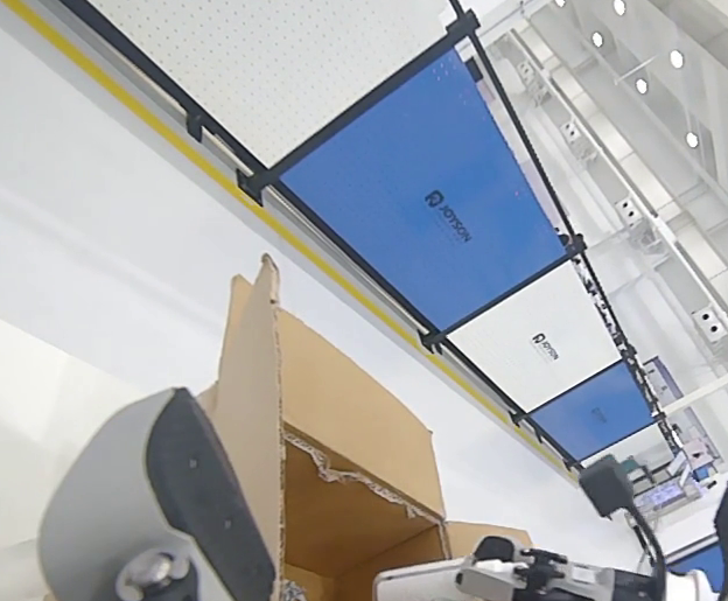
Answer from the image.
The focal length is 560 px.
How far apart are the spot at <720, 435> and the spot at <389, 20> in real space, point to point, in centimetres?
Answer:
Around 618 centimetres.
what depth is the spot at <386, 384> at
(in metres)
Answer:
Around 2.68 metres.
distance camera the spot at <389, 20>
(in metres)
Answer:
Around 2.29 metres.
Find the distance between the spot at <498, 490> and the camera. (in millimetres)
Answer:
Around 3133 millimetres.
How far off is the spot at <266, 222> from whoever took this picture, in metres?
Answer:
Around 2.59 metres.
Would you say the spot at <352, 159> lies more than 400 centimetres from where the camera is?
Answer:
No.
